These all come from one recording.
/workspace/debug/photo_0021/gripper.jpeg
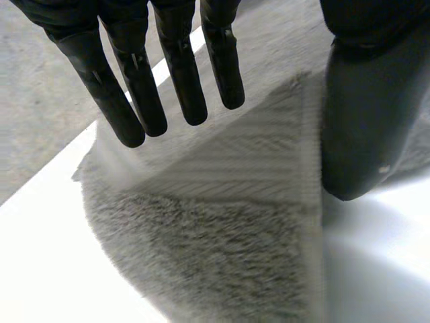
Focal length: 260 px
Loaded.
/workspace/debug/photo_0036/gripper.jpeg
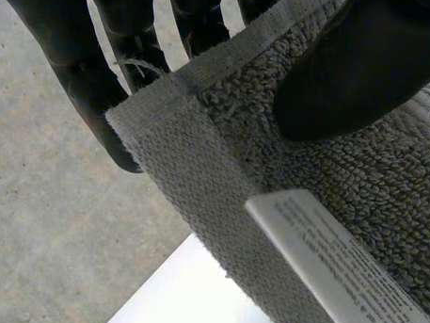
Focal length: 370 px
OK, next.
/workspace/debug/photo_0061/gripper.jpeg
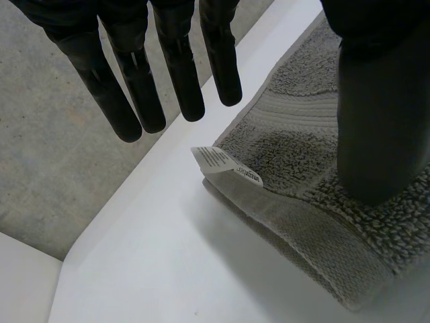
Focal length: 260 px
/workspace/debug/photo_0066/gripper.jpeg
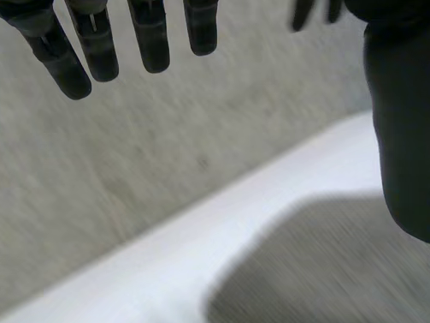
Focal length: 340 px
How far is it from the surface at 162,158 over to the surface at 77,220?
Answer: About 194 millimetres apart.
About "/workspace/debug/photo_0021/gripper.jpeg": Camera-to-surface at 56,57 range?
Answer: That's 537 millimetres.
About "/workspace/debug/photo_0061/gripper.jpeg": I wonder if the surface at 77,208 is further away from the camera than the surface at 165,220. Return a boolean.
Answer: true
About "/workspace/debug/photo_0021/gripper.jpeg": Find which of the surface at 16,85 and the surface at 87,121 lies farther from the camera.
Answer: My answer is the surface at 87,121.
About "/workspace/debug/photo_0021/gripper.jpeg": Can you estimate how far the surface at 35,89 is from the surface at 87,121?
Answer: roughly 113 millimetres
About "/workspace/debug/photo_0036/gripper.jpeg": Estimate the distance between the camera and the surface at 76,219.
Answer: Depth: 496 millimetres.
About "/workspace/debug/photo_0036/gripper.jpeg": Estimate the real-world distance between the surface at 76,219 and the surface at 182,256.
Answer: Around 150 millimetres, point to point.
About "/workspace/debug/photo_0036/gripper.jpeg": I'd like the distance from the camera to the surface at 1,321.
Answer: Somewhere near 481 millimetres.
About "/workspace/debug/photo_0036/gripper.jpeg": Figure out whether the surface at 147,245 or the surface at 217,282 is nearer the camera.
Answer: It looks like the surface at 217,282 is nearer.
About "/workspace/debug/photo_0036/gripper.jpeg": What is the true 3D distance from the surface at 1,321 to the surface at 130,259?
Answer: Approximately 174 millimetres.
